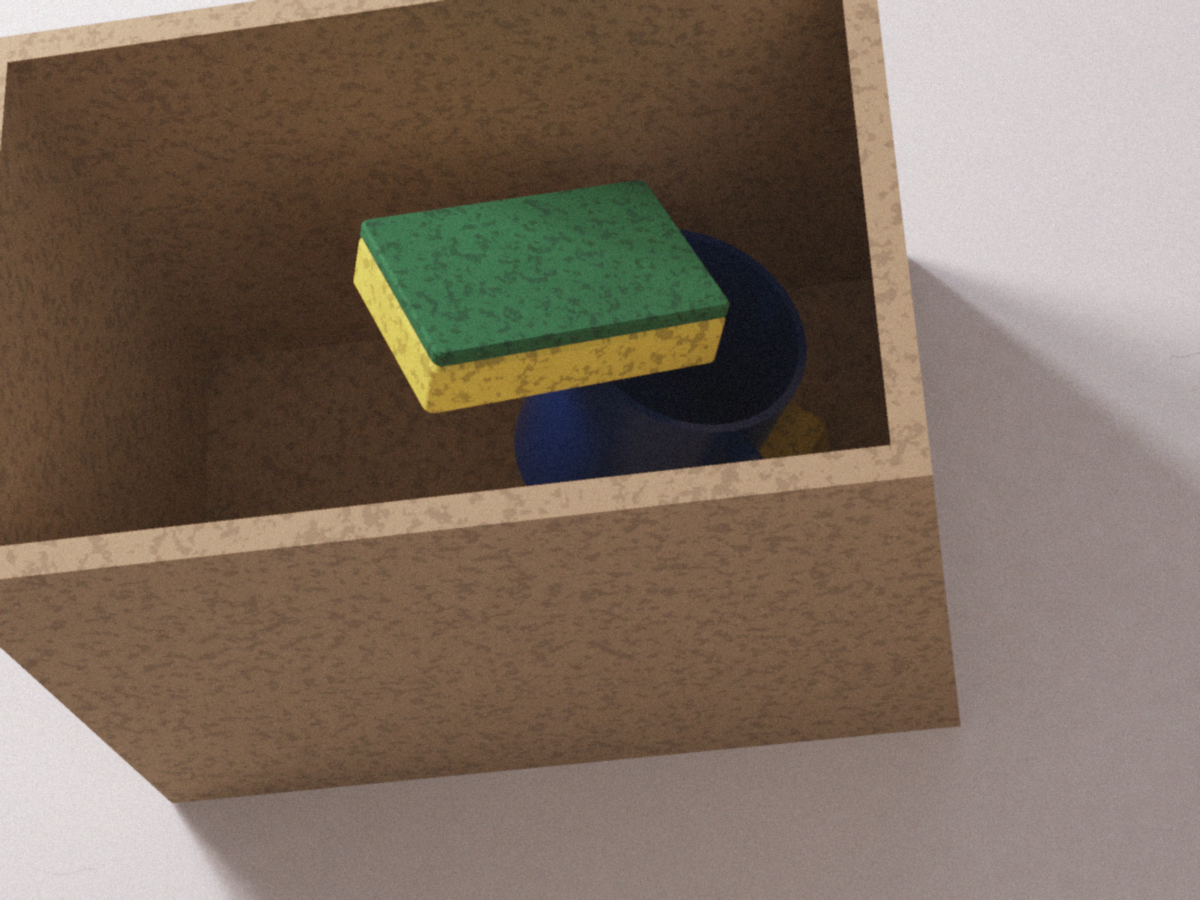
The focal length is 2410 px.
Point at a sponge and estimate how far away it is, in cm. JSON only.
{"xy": [537, 294], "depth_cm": 76.3}
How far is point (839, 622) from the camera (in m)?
0.79
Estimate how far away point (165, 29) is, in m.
0.80
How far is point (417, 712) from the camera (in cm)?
84.3
